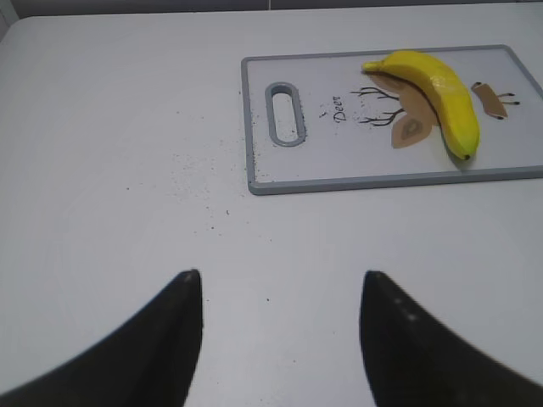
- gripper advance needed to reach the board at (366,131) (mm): 351
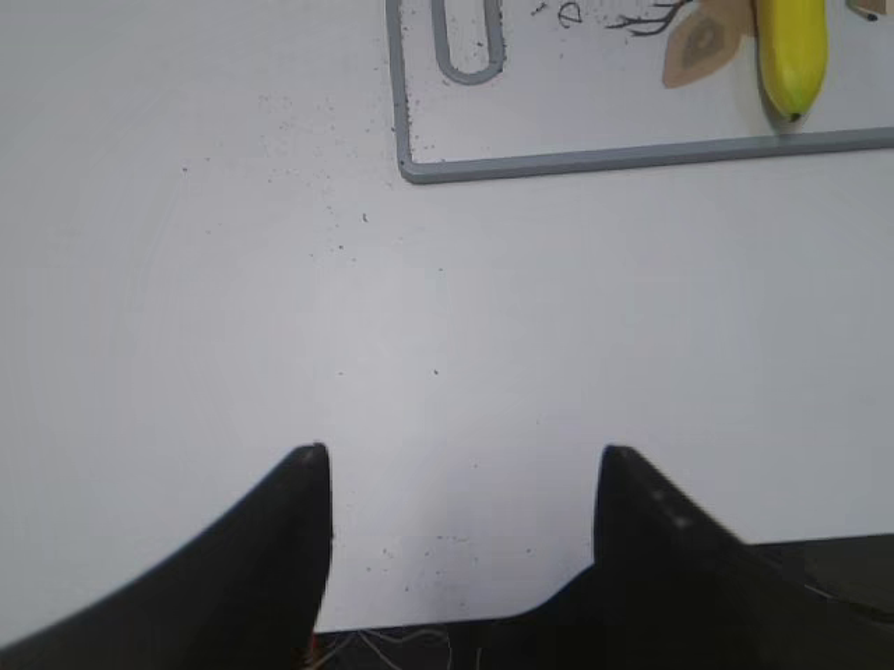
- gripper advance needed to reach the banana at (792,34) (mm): 296
